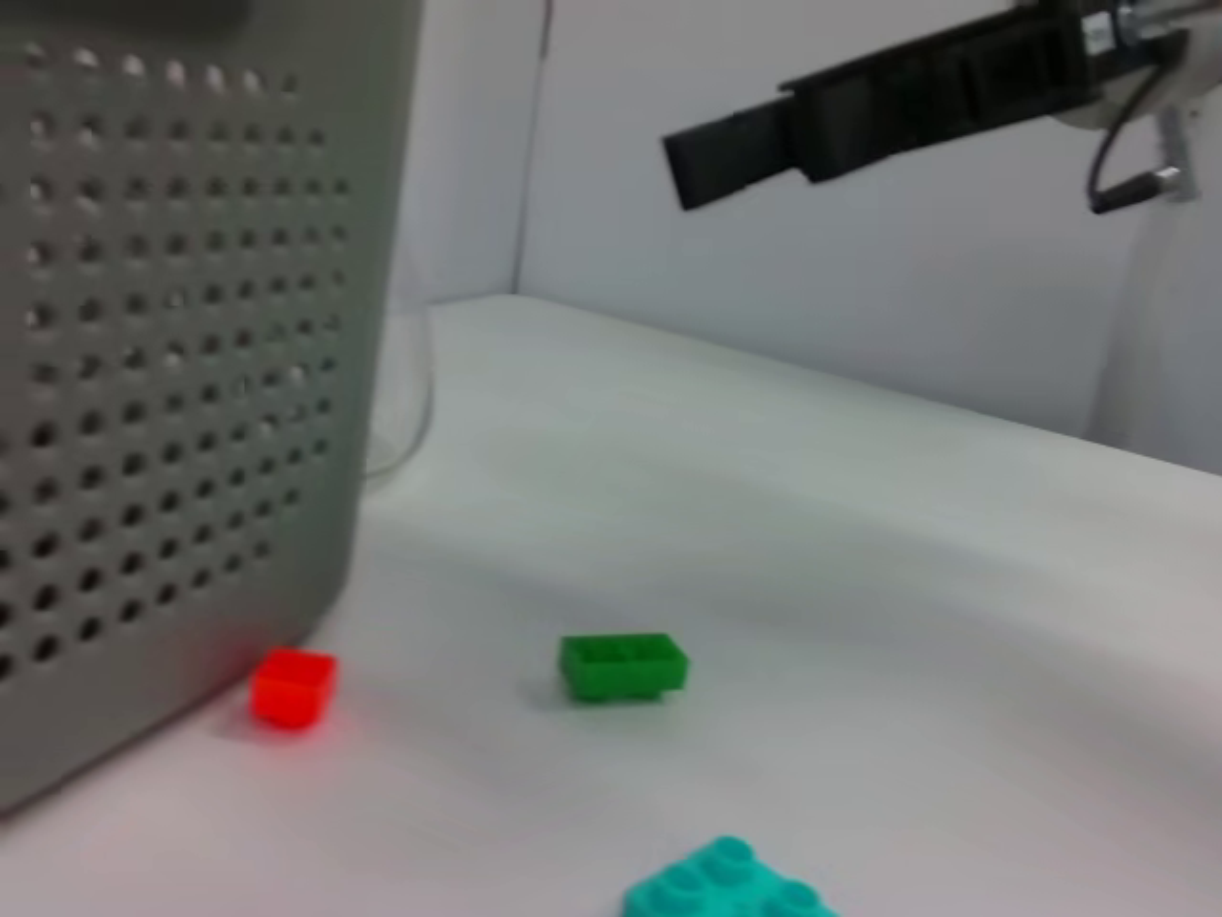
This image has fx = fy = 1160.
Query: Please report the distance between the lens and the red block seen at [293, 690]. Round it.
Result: 10 inches
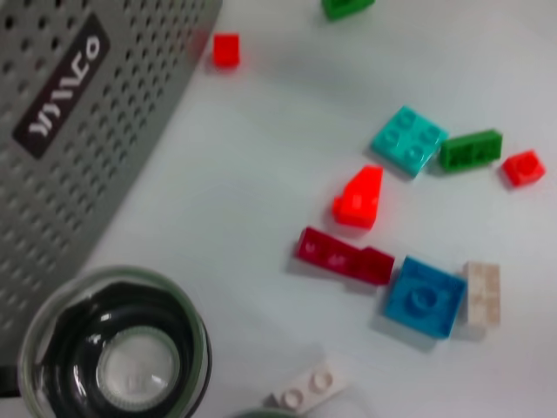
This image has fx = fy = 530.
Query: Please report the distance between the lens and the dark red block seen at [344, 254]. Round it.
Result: 11 inches
